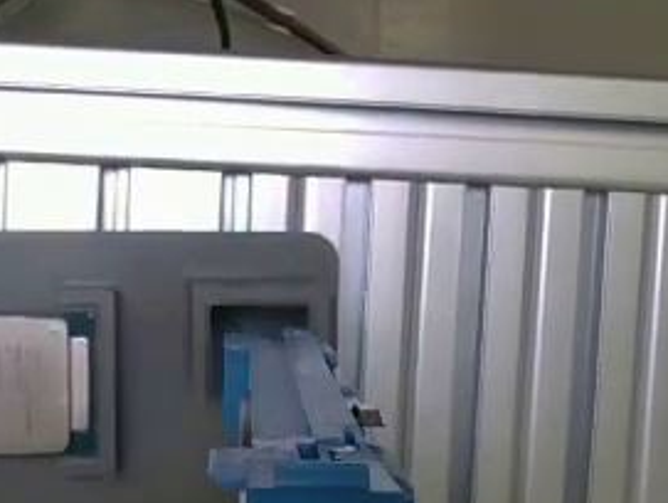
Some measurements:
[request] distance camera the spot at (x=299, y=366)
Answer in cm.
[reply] ~20.6 cm
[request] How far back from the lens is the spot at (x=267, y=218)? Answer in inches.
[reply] ~12.8 in
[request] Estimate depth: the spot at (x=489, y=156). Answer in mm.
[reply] ~339 mm
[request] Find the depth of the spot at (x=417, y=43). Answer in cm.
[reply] ~117.3 cm
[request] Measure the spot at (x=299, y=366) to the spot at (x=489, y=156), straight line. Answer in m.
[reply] ~0.156 m
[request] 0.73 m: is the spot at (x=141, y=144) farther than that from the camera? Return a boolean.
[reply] false
